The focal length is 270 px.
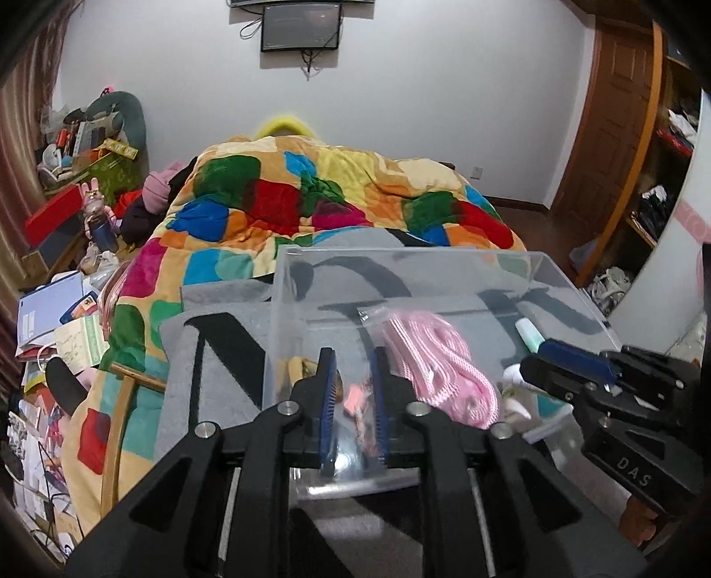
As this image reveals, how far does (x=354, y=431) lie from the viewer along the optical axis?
6.51 inches

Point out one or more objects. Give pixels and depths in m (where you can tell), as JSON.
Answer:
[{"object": "clear plastic box", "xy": [285, 311]}, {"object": "clear bag", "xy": [438, 365]}, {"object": "colourful patchwork quilt", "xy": [311, 196], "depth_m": 0.633}, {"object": "mint green bottle", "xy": [529, 335], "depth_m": 0.223}, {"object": "wooden door", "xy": [609, 134]}]

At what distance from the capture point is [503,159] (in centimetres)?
166.0

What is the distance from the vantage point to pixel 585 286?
1129 mm

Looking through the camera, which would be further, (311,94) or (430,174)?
(311,94)

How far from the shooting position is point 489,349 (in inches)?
8.88

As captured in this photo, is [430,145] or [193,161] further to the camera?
[430,145]

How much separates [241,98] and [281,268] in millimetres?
1515

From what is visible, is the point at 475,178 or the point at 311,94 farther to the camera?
the point at 475,178

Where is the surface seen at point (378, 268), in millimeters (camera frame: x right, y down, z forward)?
(17, -15, 205)

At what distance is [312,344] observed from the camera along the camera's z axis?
21.9 centimetres

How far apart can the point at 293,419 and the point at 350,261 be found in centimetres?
13.8

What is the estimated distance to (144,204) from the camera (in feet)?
2.05

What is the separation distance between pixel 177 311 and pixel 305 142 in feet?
1.89

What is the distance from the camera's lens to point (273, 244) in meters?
0.54

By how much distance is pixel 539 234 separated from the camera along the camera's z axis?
1695mm

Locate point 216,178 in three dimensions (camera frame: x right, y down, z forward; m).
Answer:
(-0.302, -0.236, 0.505)

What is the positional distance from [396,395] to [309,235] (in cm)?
53.3
